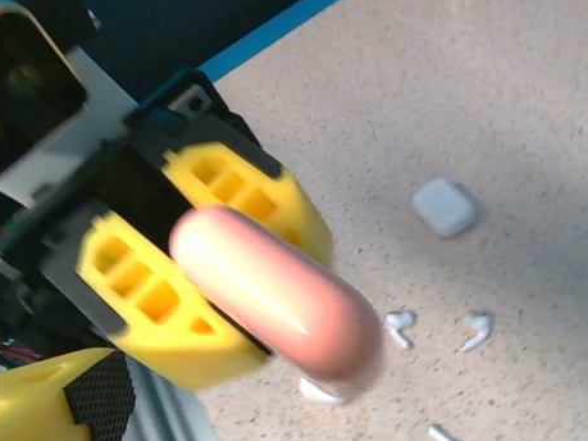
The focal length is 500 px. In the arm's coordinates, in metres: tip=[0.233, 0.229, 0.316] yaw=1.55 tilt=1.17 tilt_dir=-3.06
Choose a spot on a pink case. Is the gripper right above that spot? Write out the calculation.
Pink case: pixel (273, 291)
Where the gripper would land: below the image
Offset right in the image ≈ -0.021 m
Offset up in the image ≈ 0.020 m
Image right, in the arm's axes = (cos(yaw), sin(yaw)) = (cos(1.55), sin(1.55)) = (0.021, 1.000)
Image up, in the arm's axes = (-sin(yaw), cos(yaw)) = (-1.000, 0.021)
Move = offset right × image right + offset up × image up = -0.021 × (0.021, 1.000) + 0.020 × (-1.000, 0.021) = (-0.020, -0.021) m
Goal = tip + move = (0.233, 0.229) + (-0.020, -0.021) = (0.213, 0.208) m
Length of the move = √((-0.020)² + (-0.021)²) = 0.029 m
Lined up (within 0.02 m)? 0.029 ≥ 0.02, so no
